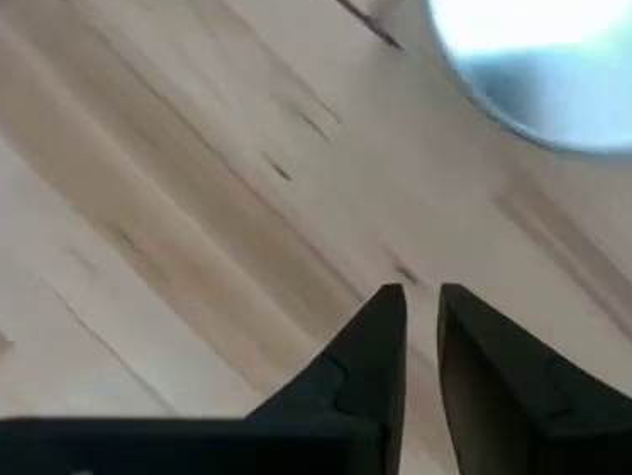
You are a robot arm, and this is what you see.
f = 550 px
the surface at 537,46 camera distance - 0.22 metres
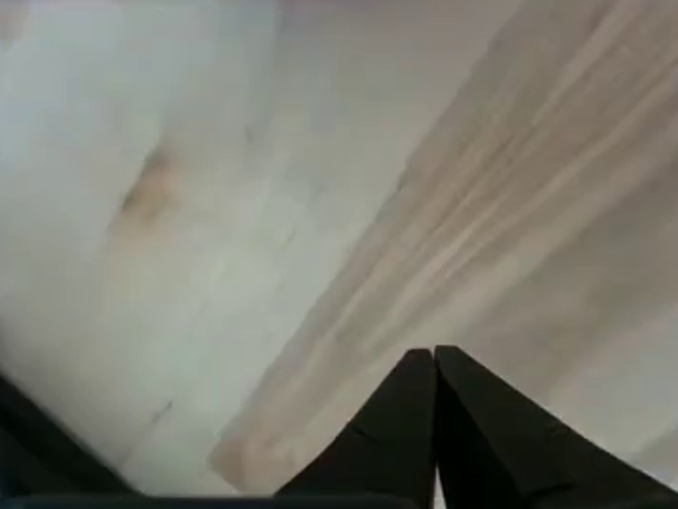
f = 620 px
the surface at 176,199 camera distance - 0.16 metres
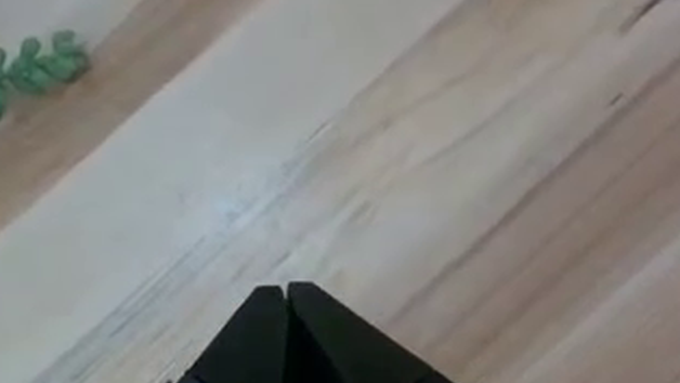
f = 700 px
the surface at 185,46 camera distance - 0.22 metres
